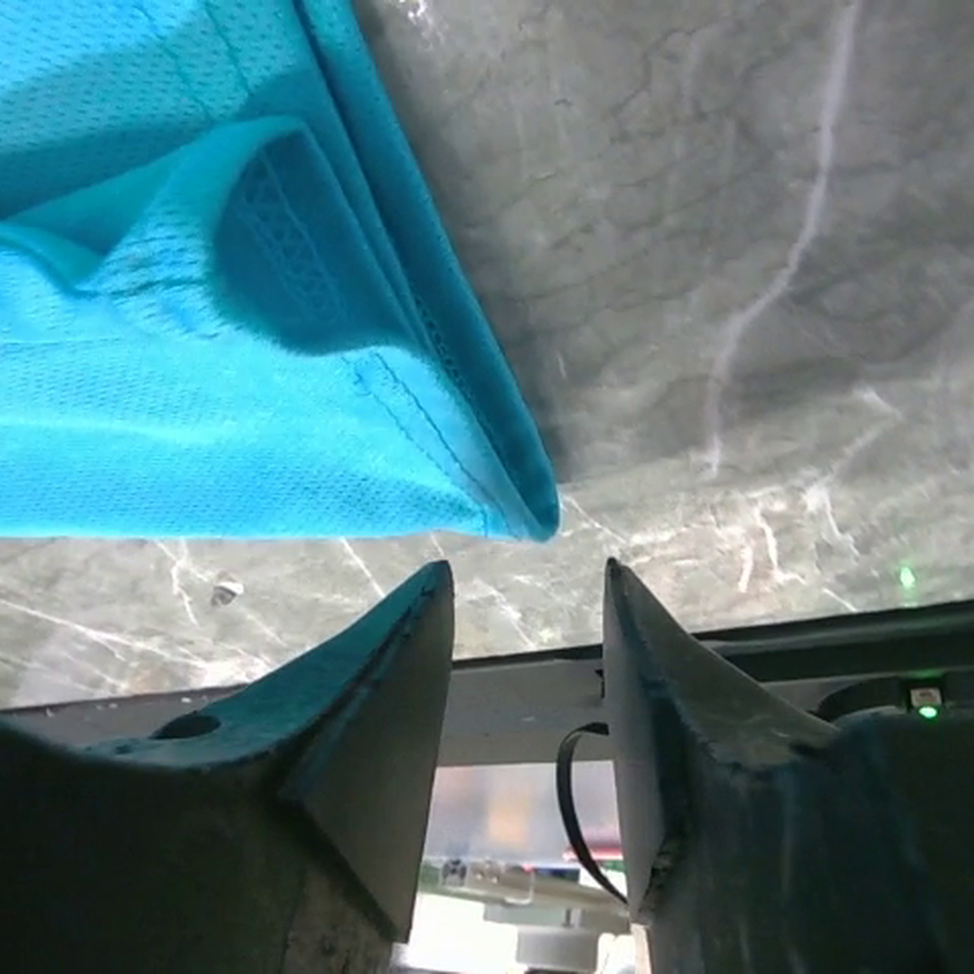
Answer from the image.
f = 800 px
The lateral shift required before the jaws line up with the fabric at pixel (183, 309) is 32 millimeters to the left.
